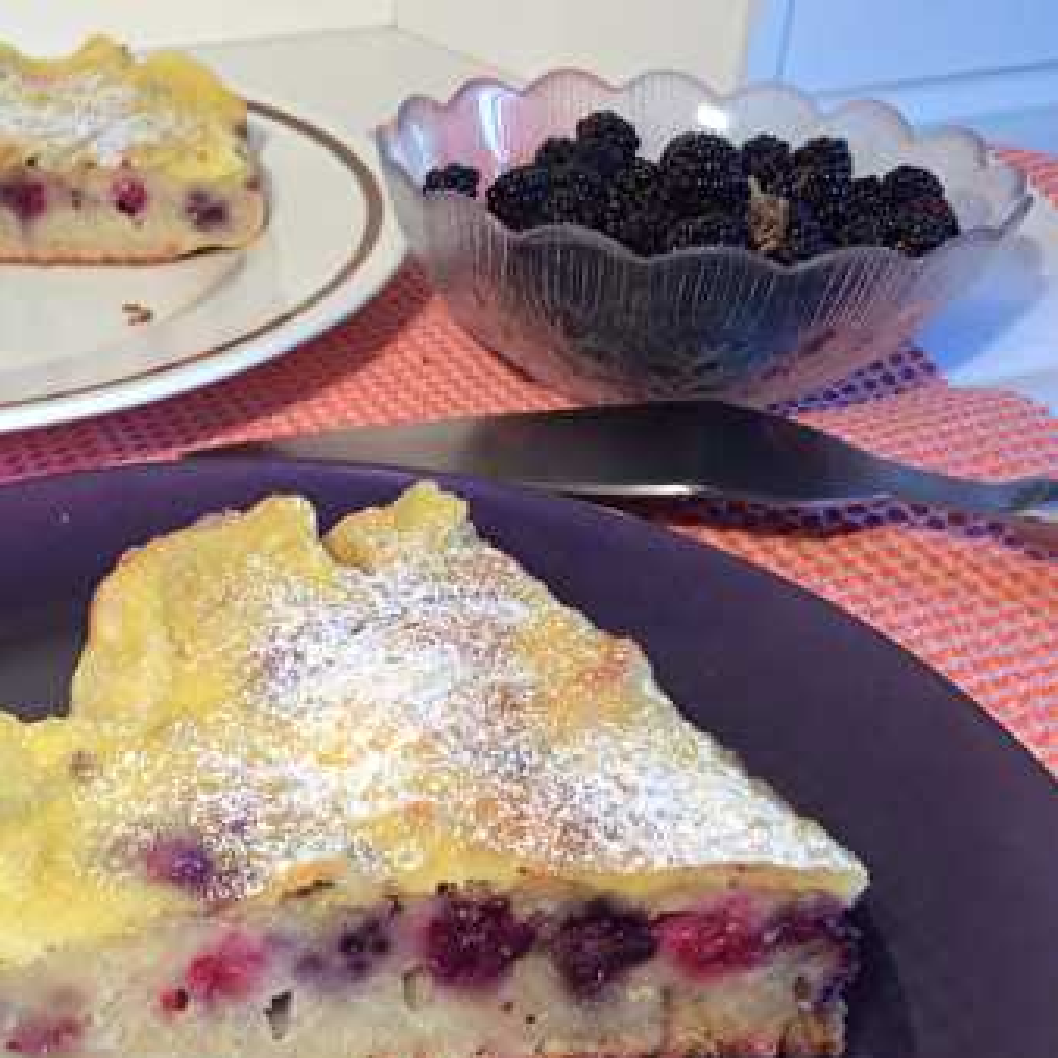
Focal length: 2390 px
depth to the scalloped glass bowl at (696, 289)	53 centimeters
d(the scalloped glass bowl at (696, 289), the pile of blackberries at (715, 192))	3 centimeters
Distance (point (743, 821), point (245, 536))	11 centimeters
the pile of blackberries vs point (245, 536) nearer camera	Point (245, 536)
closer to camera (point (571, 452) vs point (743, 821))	Point (743, 821)
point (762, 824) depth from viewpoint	40 centimeters
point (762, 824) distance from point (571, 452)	14 centimeters
